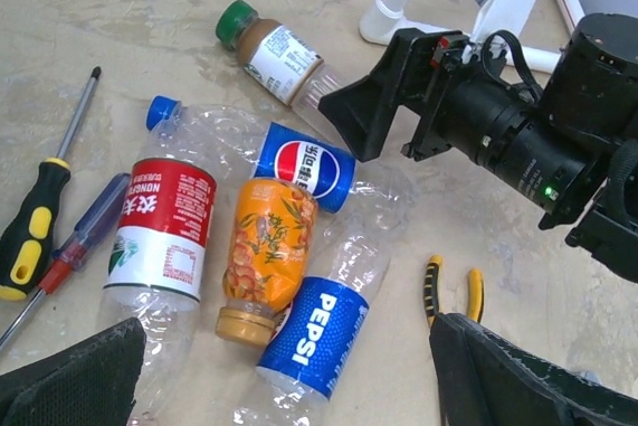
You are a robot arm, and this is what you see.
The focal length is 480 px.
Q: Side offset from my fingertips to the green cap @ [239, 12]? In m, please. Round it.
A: Left: 0.06 m.
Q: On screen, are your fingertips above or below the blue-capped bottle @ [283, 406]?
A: Above.
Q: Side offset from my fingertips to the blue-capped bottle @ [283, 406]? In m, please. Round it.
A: Left: 0.02 m.
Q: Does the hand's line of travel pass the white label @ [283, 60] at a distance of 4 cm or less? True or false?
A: False.
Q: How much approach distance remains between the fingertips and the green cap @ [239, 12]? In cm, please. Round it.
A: About 35 cm.
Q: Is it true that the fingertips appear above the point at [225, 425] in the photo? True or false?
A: True.
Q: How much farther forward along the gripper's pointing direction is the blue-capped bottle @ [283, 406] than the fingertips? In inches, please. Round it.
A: About 2 in.
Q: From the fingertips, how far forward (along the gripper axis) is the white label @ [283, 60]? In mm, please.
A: About 316 mm.
